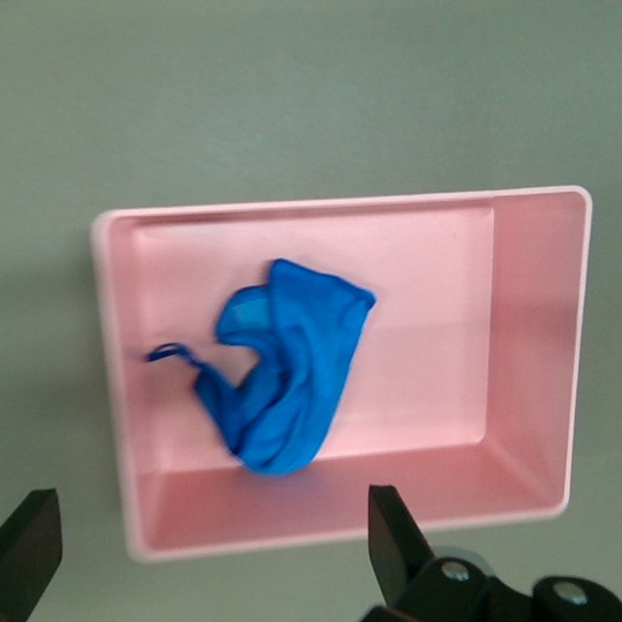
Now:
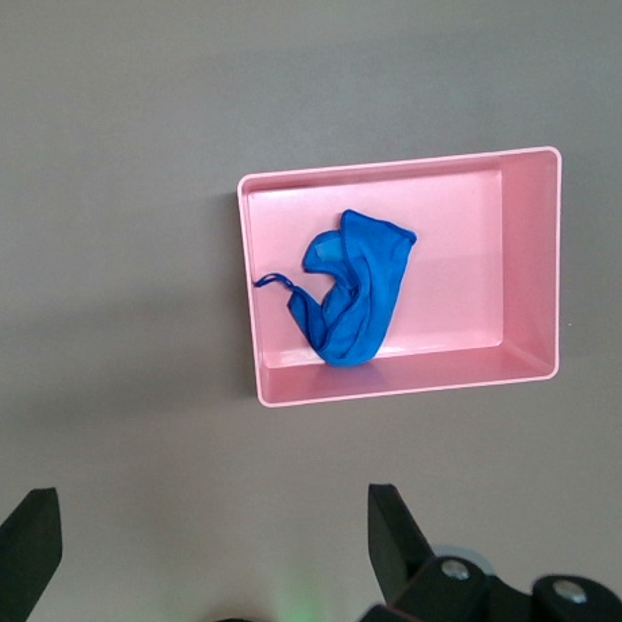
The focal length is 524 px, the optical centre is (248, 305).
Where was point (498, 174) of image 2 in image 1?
[490, 213]
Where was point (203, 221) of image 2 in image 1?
[68, 267]
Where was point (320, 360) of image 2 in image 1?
[236, 463]
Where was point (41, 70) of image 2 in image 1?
out of view
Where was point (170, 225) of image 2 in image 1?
[19, 271]
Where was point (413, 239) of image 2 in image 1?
[371, 301]
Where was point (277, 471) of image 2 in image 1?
[177, 606]
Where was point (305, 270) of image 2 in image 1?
[217, 340]
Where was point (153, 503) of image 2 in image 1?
out of view
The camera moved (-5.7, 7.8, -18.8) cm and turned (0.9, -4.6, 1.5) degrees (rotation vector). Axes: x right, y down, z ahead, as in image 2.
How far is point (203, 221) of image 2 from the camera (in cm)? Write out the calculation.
In image 1: (68, 267)
Lens distortion: small
Without the rotation = (68, 267) rotated by (-0.9, 4.6, -1.5) degrees = (113, 280)
Parallax in x = 113 - 203 = -90 px
Pixels from centre = 113 - 248 = -135 px
Depth = (focal length × move right - pixels from centre × move ahead) / parallax = (524 × (-5.7) - (-135) × (-18.8)) / (-90) = (-2986.8 - 2538) / (-90) = -5524.8 / (-90) = 61.4 cm
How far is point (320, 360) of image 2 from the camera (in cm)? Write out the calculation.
In image 1: (236, 463)
Lens distortion: small
Without the rotation = (236, 463) rotated by (-0.9, 4.6, -1.5) degrees = (282, 472)
Parallax in y = 472 - 360 = 112 px
Pixels from centre = 472 - 305 = 167 px
Depth = (focal length × move down - pixels from centre × move ahead) / parallax = (524 × 7.8 - 167 × (-18.8)) / 112 = (4087.2 - (-3139.6)) / 112 = 7226.8 / 112 = 64.5 cm
